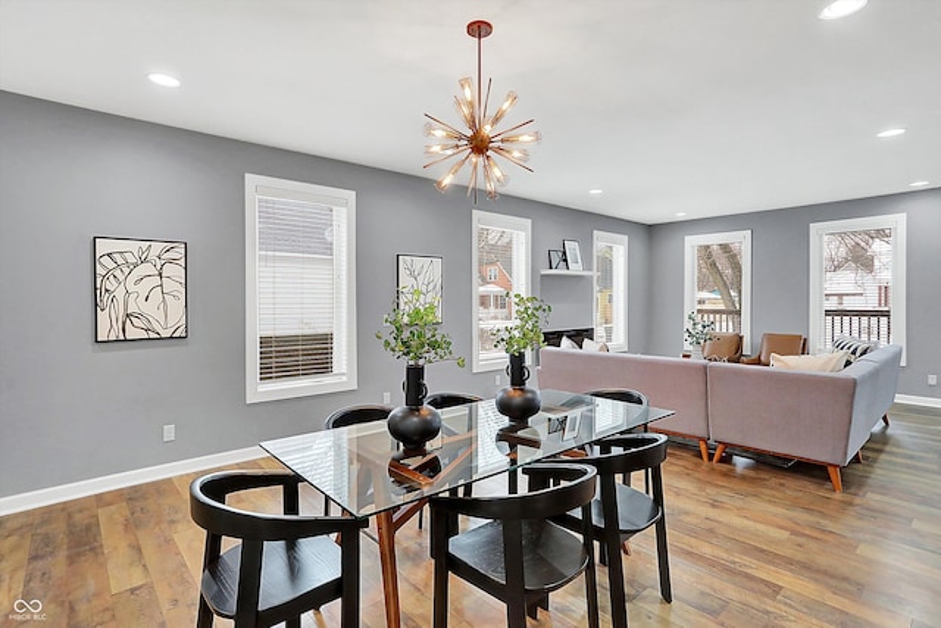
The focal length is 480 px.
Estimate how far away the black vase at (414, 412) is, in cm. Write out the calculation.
Edges: (406, 365), (430, 442)
Actual span ≈ 32.9 cm
Apparent span = √((430 − 406)² + (442 − 365)²) = 81 px
Depth = focal length × actual span ÷ apparent span = 480 × 32.9 ÷ 81 = 195.0 cm
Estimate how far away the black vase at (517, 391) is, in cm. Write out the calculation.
Edges: (508, 354), (529, 419)
Actual span ≈ 34.5 cm
Apparent span = √((529 − 508)² + (419 − 354)²) = 68 px
Depth = focal length × actual span ÷ apparent span = 480 × 34.5 ÷ 68 = 243.5 cm
